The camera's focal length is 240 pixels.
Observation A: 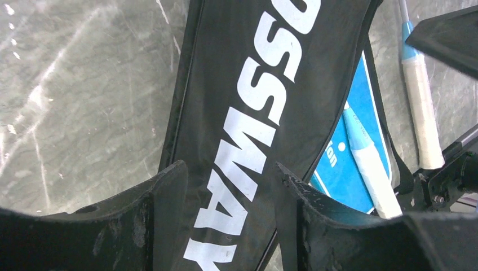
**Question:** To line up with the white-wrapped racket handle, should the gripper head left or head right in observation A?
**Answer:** Right

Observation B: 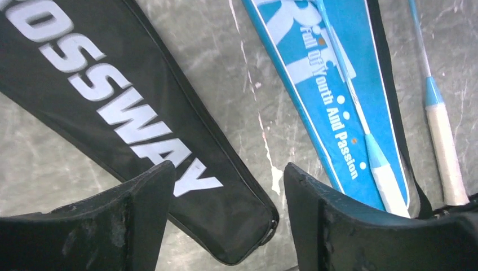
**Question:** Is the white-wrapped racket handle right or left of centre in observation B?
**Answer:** Right

